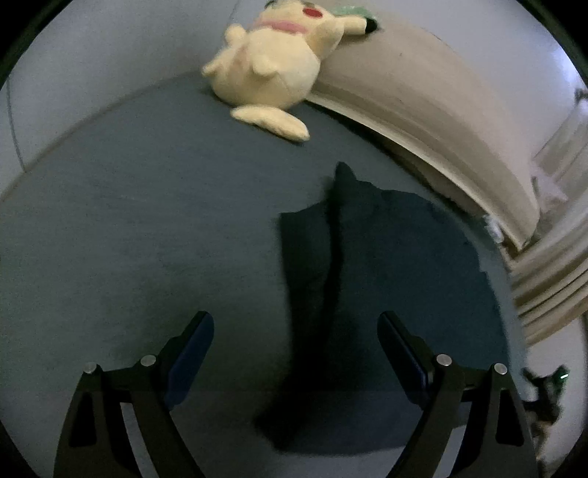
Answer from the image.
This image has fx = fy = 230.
From the viewpoint of this photo, the spot at pixel (x=346, y=297) is 15.4 cm away.
The distance from the camera to the spot at pixel (x=477, y=208) comes out to 55.5 cm.
In the real scene, the spot at pixel (x=251, y=124) and the spot at pixel (x=287, y=157) are separated by 8.3 cm, point to point.
In this image, the depth of the spot at pixel (x=251, y=124) is roughly 28.8 cm.
Checking the spot at pixel (x=287, y=157) against the spot at pixel (x=162, y=276), the farther from the camera turns out to be the spot at pixel (x=287, y=157).
Of the spot at pixel (x=248, y=121) and the spot at pixel (x=413, y=104), the one sitting further away is the spot at pixel (x=413, y=104).
The distance of the spot at pixel (x=248, y=121) from the spot at pixel (x=477, y=208) is about 72.3 cm.
